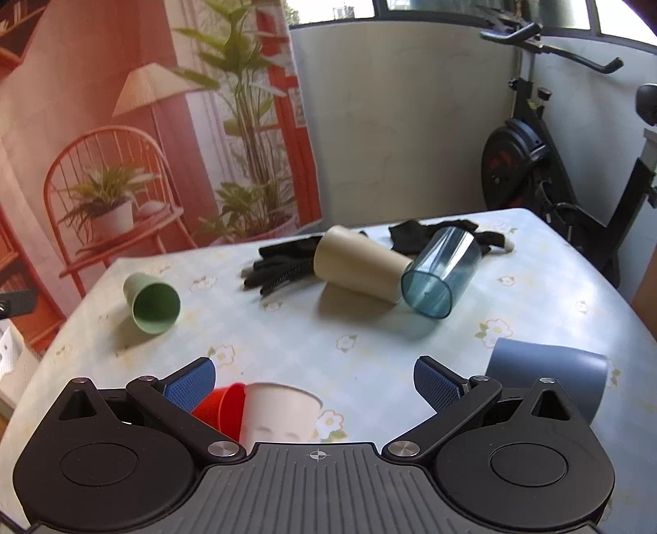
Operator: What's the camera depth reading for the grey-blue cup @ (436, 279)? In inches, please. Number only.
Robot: 11
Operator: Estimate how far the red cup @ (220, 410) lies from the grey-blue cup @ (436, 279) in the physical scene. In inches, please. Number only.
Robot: 9
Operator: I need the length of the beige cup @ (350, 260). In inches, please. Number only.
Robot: 4
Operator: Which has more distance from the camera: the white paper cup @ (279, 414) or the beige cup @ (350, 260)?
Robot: beige cup
